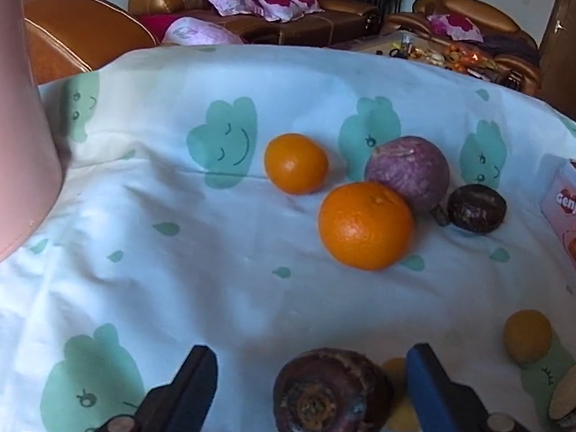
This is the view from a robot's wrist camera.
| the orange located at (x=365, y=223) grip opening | 4.6 centimeters |
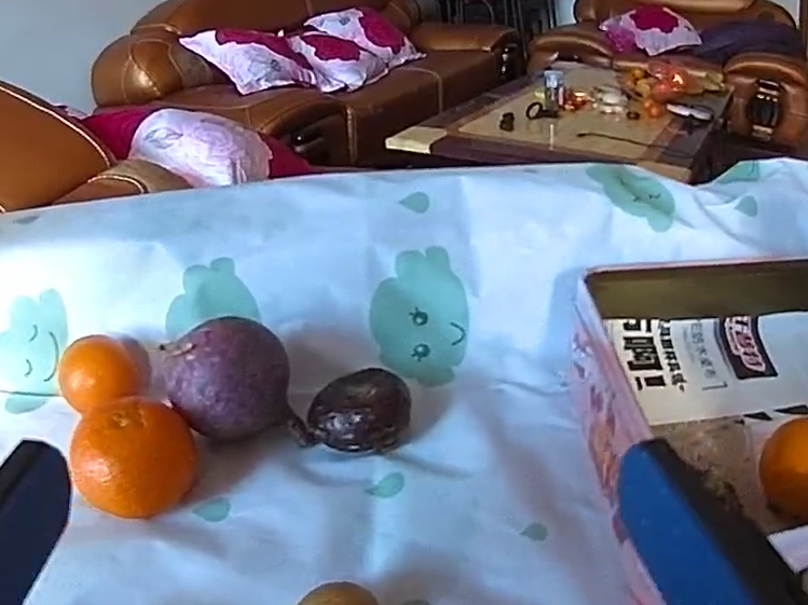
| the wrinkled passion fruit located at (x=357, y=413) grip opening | 3.7 centimeters |
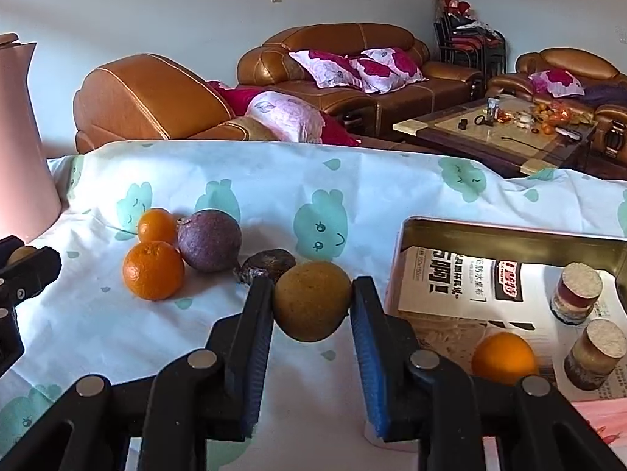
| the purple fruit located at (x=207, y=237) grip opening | 4.7 centimeters |
